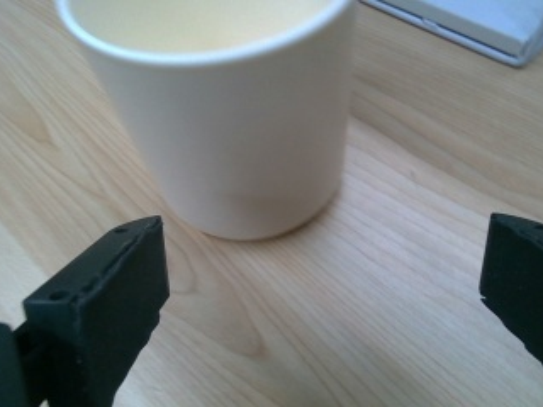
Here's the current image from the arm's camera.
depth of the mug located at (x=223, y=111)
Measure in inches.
3.6 inches
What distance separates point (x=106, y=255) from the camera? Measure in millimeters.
74 millimeters
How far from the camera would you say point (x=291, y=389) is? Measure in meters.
0.126 meters
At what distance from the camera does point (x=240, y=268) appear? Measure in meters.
0.151 meters
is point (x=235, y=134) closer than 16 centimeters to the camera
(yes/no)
yes
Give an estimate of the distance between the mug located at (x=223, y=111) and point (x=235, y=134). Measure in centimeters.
0.9 centimeters
